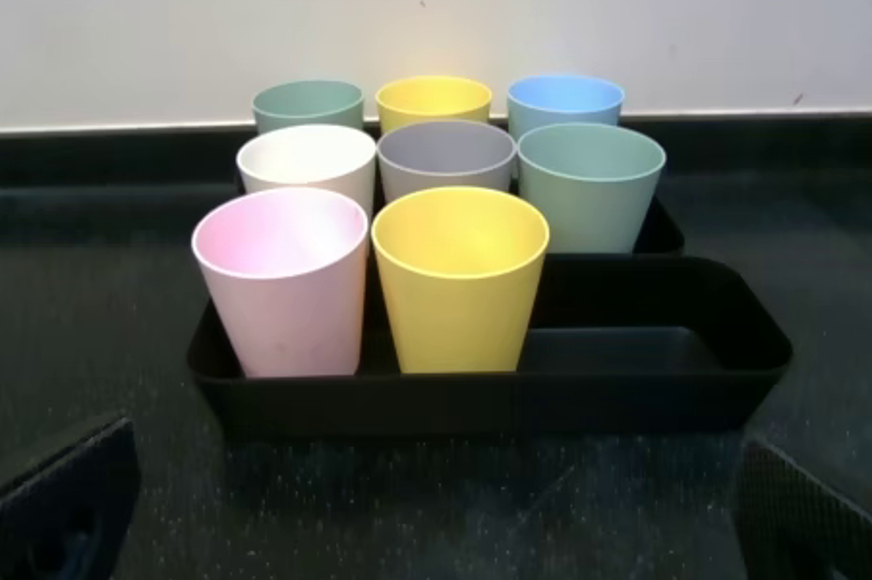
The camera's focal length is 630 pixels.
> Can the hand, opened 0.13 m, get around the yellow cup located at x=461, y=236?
yes
